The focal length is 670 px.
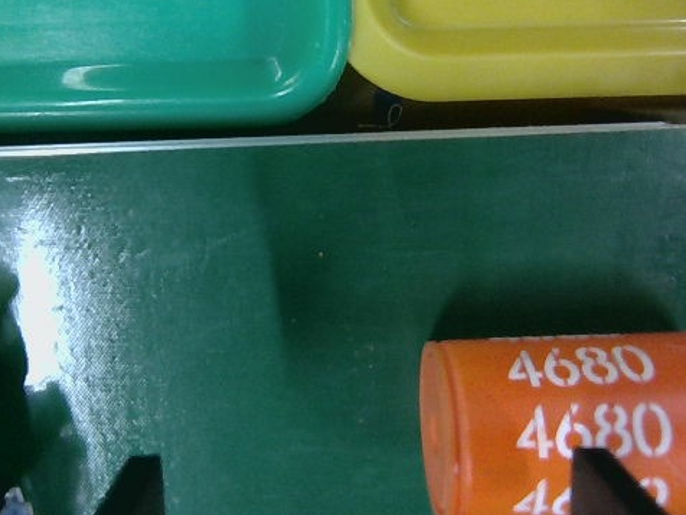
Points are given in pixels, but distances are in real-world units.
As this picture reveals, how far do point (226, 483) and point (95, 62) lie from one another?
0.483 ft

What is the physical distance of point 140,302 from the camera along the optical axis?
0.612ft

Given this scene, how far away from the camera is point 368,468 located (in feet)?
0.670

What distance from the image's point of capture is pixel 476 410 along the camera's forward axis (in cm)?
16.4

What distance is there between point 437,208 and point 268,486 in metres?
0.097

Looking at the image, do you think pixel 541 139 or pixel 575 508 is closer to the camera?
pixel 575 508

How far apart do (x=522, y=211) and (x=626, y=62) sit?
0.233ft

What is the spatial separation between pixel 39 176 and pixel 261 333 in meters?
0.074

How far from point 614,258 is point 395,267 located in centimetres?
6.1

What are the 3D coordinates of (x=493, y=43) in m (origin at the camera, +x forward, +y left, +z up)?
(0.222, -0.050, 0.071)

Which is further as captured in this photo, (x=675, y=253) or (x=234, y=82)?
(x=234, y=82)

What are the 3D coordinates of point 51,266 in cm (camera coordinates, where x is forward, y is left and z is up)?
(18.2, 8.1, -0.2)

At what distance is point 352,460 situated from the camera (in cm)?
20.4

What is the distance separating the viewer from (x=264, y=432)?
200 millimetres

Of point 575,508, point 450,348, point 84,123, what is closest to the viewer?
point 575,508

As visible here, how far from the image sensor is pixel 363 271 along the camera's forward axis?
18.8 cm

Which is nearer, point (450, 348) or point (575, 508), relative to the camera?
point (575, 508)

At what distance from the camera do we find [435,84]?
0.213 metres

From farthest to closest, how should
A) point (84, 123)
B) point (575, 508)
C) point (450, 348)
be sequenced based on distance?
point (84, 123)
point (450, 348)
point (575, 508)

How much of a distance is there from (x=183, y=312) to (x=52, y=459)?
0.061 meters

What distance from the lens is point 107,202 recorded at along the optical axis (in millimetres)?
179

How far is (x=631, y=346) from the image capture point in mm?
176

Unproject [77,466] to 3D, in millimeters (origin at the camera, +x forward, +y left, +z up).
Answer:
(199, 79, -62)
